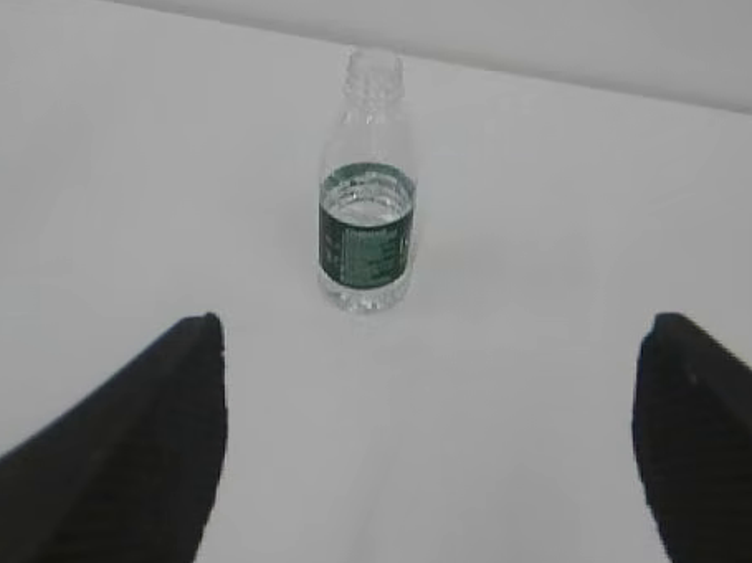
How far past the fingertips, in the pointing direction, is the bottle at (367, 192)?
Projected onto the approach axis, the distance from the fingertips to the bottle at (367, 192) comes to 316 millimeters.
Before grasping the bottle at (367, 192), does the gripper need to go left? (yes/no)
yes
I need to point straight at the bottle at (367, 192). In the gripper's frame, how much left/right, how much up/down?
Aligning the claw with the bottle at (367, 192) in the gripper frame takes 28 millimeters to the left and 127 millimeters down.
